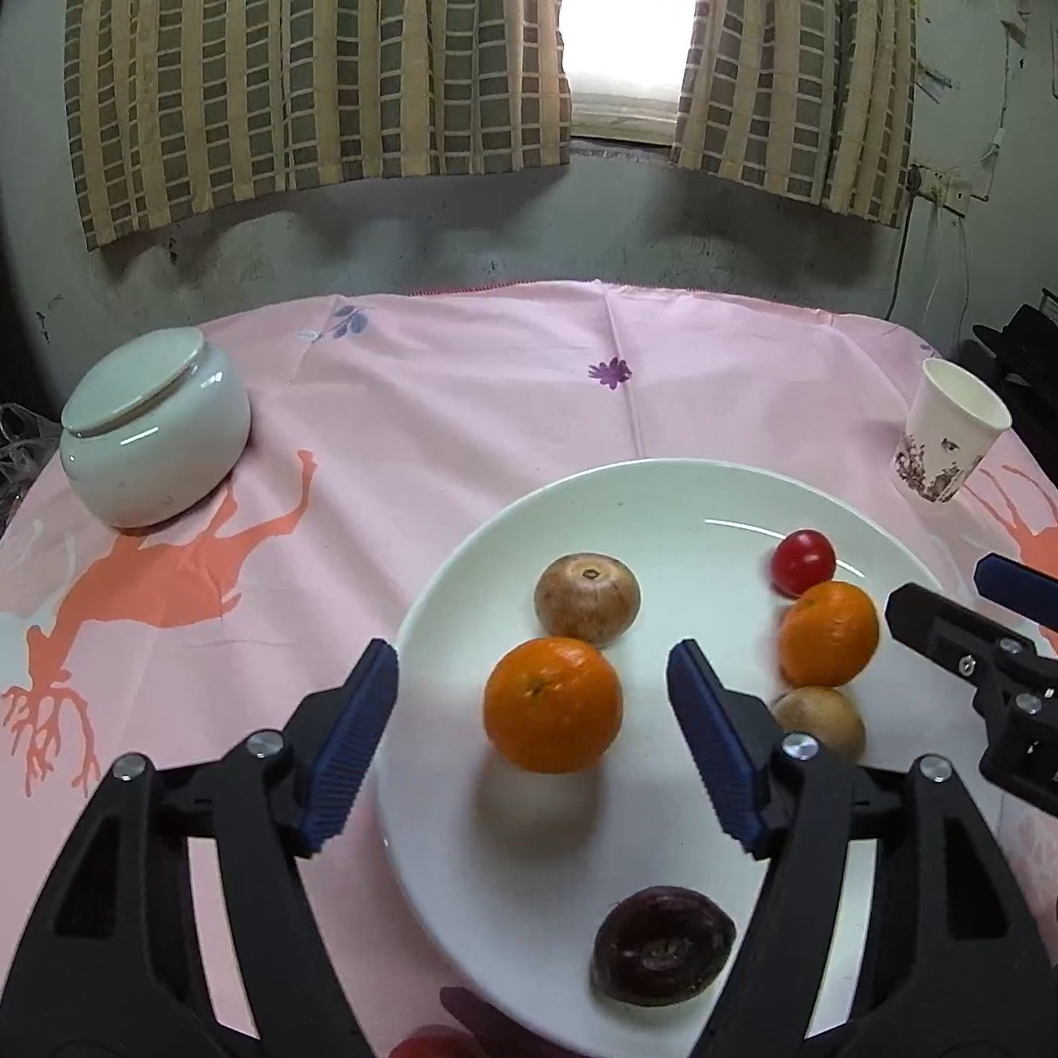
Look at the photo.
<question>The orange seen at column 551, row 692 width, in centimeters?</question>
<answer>I'd put it at 4.3 centimeters.</answer>
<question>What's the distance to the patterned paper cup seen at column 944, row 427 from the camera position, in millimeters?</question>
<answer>I'd say 218 millimeters.</answer>
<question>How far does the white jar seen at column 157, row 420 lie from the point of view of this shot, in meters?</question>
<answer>0.213 meters.</answer>
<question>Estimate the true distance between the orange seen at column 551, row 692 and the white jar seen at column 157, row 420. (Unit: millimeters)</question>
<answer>Approximately 243 millimeters.</answer>
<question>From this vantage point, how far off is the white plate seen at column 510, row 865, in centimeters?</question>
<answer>Depth: 13.6 centimeters.</answer>
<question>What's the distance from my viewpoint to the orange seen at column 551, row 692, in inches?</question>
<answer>I'd say 5.7 inches.</answer>
